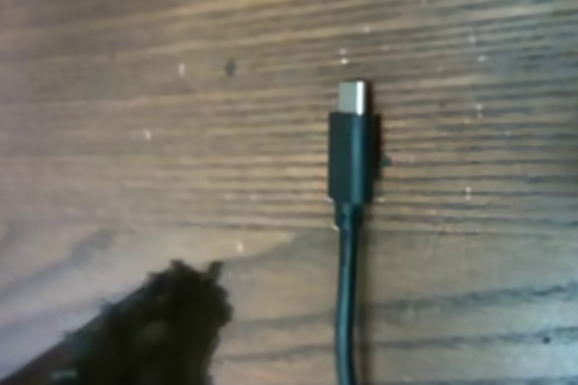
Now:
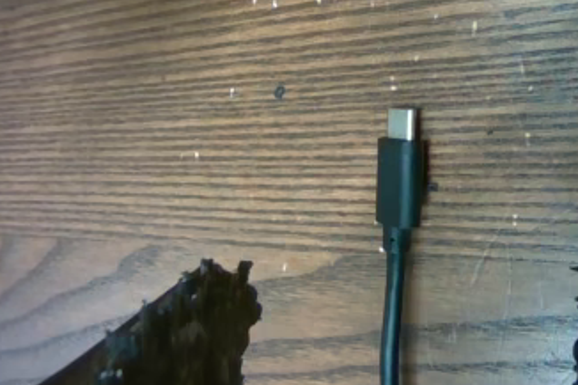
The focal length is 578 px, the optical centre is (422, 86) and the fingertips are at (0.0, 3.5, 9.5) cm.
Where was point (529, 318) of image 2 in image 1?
[484, 292]
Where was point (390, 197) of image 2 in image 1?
[342, 173]
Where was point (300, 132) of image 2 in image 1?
[252, 109]
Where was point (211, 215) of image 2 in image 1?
[165, 197]
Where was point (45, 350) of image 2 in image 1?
out of view
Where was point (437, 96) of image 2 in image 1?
[388, 69]
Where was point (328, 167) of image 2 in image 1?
[281, 144]
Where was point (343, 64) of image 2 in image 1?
[293, 38]
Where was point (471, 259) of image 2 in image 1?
[425, 234]
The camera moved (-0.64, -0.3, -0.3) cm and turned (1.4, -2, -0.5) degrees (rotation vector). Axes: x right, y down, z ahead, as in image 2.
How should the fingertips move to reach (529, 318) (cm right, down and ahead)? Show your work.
In image 1: (484, 292)
Lens distortion: small
Without the rotation = (484, 292) rotated by (-1.4, 2, 0.5) degrees = (503, 310)
Parallax in x = 503 - 529 = -26 px
Pixels from centre = 503 - 422 = 81 px
Depth = (focal length · move right - pixels from centre · move ahead) / parallax = (578 · (-0.64) - 81 · (-0.3)) / (-26) = (-369.92 - (-24.3)) / (-26) = -345.62 / (-26) = 13.3 cm
Right of the camera = (x - centre x) · depth / focal length = (529 - 422) · 13.3 / 578 = 2.5 cm
Down from the camera = (y - centre y) · depth / focal length = (318 - 86) · 13.3 / 578 = 5.3 cm
Offset = (right, down, depth) - fingertips = (2.5, 5.3, 13.3) - (0.0, 3.5, 9.5) = (2.5, 1.8, 3.8) cm
Between the fingers? no
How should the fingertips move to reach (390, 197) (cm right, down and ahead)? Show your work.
In image 1: (342, 173)
Lens distortion: small
Without the rotation = (342, 173) rotated by (-1.4, 2, 0.5) degrees = (361, 186)
Parallax in x = 361 - 390 = -29 px
Pixels from centre = 361 - 422 = -61 px
Depth = (focal length · move right - pixels from centre · move ahead) / parallax = (578 · (-0.64) - (-61) · (-0.3)) / (-29) = (-369.92 - 18.3) / (-29) = -388.22 / (-29) = 13.4 cm
Right of the camera = (x - centre x) · depth / focal length = (390 - 422) · 13.4 / 578 = -0.7 cm
Down from the camera = (y - centre y) · depth / focal length = (197 - 86) · 13.4 / 578 = 2.6 cm
Offset = (right, down, depth) - fingertips = (-0.7, 2.6, 13.4) - (0.0, 3.5, 9.5) = (-0.7, -0.9, 3.9) cm
Between the fingers? no
